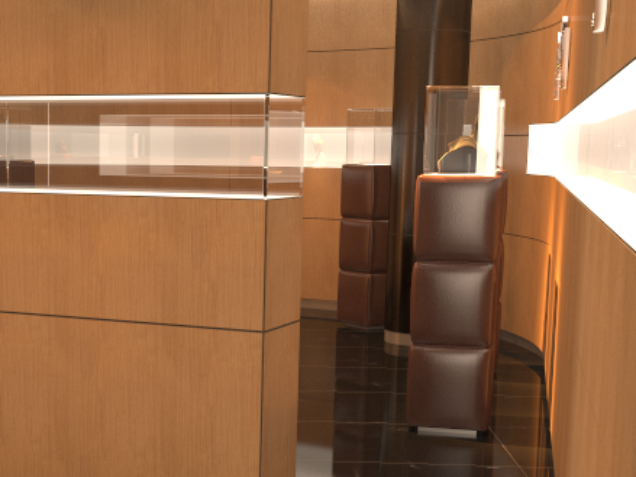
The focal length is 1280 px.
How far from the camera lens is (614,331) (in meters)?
3.06

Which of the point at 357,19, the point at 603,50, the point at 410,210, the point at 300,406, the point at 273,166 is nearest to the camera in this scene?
the point at 603,50

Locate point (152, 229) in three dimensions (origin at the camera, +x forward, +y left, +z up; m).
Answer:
(5.18, 0.67, 0.04)

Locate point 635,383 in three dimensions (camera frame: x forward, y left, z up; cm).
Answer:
(248, -59, -27)

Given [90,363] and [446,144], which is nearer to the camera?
[90,363]

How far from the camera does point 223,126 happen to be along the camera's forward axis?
5.05 meters

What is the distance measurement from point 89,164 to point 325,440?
8.92ft

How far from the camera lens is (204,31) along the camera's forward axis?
5.06 meters

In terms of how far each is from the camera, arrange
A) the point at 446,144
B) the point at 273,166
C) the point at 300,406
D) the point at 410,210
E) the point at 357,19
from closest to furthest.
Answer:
the point at 273,166 < the point at 446,144 < the point at 300,406 < the point at 410,210 < the point at 357,19

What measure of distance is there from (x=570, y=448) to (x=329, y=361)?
17.3 ft

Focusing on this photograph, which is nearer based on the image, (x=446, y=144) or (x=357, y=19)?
(x=446, y=144)

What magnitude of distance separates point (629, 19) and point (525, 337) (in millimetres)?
7863

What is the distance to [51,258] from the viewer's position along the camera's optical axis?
17.5ft

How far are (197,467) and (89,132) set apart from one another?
144 cm

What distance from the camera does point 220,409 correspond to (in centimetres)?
512

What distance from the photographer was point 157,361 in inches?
205

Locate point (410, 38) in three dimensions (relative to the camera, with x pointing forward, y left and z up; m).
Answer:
(10.89, -0.74, 1.62)

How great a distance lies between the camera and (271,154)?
16.5 feet

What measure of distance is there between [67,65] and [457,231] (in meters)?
2.95

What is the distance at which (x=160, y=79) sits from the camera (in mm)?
5126

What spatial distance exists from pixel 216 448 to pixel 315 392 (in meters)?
3.67

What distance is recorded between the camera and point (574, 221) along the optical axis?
5.71m
